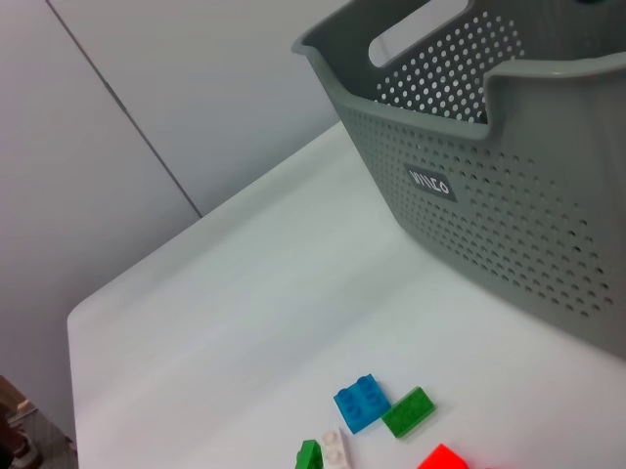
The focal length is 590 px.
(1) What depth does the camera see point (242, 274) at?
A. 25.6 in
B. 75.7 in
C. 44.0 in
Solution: A
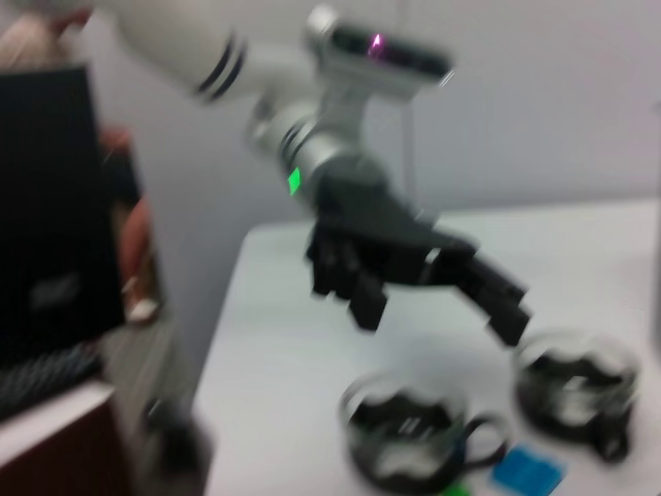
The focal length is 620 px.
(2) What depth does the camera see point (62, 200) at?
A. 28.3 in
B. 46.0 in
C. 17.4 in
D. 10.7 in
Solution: A
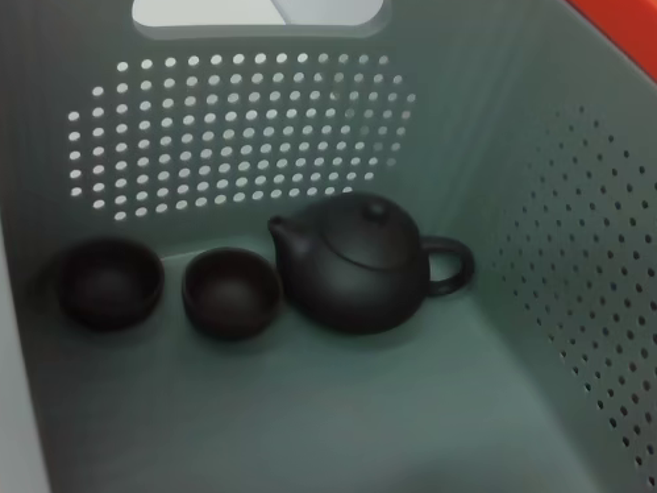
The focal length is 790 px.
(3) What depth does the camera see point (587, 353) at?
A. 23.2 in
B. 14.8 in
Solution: B
